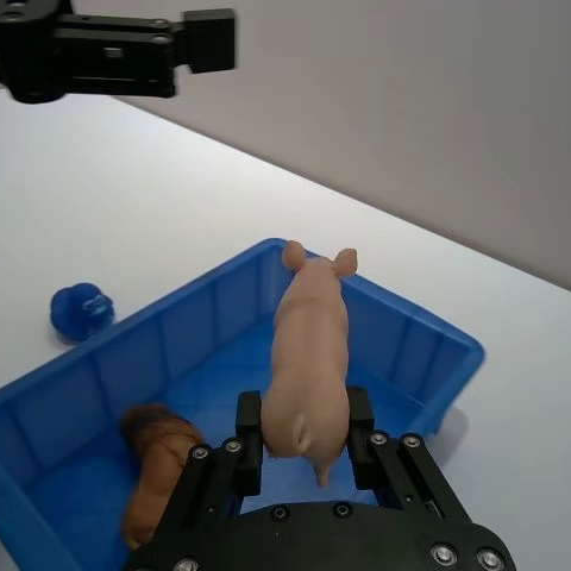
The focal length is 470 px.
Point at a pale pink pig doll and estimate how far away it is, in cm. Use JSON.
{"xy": [306, 405], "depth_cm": 15.2}
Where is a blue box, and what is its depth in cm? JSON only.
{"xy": [49, 469], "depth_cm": 27.2}
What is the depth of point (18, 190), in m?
0.528
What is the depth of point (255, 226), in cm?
51.0
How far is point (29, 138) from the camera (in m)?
0.621
